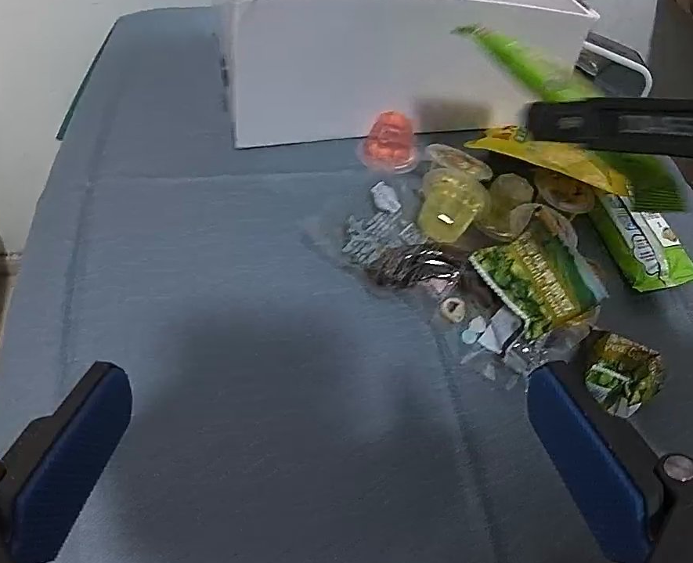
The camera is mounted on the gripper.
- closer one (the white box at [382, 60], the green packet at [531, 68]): The green packet.
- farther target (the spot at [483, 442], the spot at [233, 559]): The spot at [483, 442].
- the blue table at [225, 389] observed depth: 23 centimeters.
